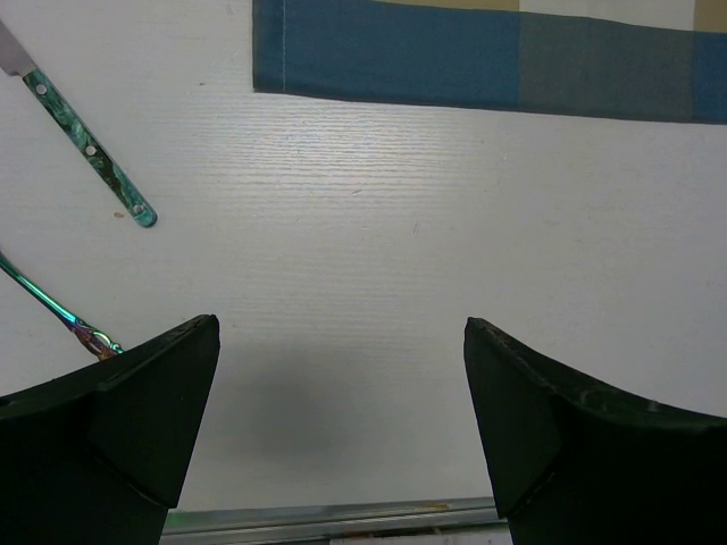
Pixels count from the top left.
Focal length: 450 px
Compute the norm of the vector from the green-handled knife at [97, 159] to the iridescent utensil at [51, 307]. (in cm) Roughly is fine. Answer in JSON.
=> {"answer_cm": 10}
Can you see whether the point at [98, 290] or the point at [26, 523] is farther from the camera? Answer in JSON.
=> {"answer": "point at [98, 290]"}
Less than 19 centimetres between the lens and the iridescent utensil at [51, 307]? Answer in JSON.
=> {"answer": false}
Could you estimate how far the green-handled knife at [97, 159] is from the camera? (in cm) Roughly is fine. Answer in JSON.
=> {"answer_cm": 28}
